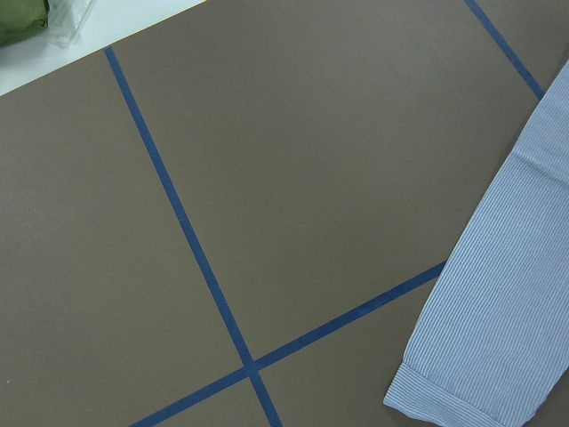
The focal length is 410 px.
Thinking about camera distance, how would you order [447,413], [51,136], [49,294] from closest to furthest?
[447,413], [49,294], [51,136]

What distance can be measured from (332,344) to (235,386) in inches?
3.90

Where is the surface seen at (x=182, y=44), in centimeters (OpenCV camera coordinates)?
(-11.9, -20.0, 48.2)

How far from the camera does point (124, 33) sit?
1.879 feet

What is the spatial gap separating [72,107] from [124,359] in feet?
0.94

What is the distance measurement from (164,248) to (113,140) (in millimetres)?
138

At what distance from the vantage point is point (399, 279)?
15.81 inches

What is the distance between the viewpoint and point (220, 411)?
0.38m

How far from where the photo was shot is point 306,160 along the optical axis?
43.8 cm

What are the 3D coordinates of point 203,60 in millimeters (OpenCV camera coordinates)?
(-94, -179, 475)

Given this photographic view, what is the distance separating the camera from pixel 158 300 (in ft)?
1.34

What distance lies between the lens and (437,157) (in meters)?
0.43

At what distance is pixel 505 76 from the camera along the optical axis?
1.472 ft

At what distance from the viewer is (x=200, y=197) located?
43.4cm

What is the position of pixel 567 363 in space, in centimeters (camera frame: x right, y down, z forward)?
(25.6, 13.4, 37.2)

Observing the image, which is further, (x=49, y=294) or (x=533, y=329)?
(x=49, y=294)

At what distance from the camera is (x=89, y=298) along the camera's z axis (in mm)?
414

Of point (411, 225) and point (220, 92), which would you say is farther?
point (220, 92)

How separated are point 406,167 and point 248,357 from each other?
0.25 meters

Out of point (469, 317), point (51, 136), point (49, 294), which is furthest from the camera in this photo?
point (51, 136)

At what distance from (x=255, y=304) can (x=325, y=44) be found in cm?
30.0

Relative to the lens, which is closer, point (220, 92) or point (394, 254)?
point (394, 254)

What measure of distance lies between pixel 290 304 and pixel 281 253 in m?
0.05
